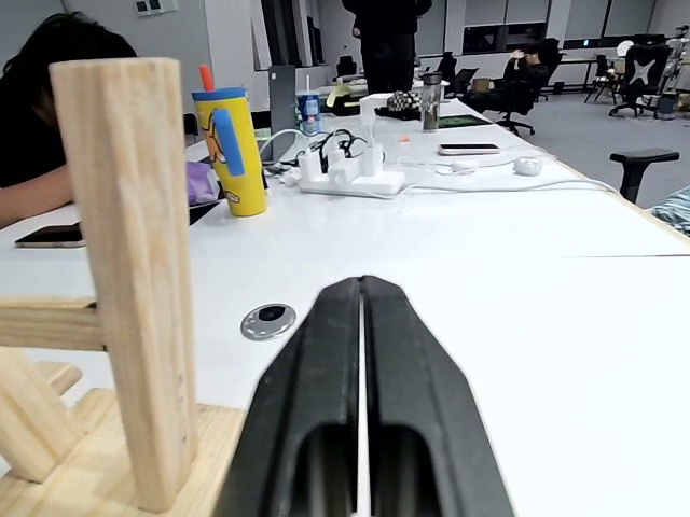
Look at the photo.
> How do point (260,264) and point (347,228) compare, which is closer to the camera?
point (260,264)
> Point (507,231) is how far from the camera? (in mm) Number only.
472
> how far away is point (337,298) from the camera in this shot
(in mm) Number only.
80
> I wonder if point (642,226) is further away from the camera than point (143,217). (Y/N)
Y.
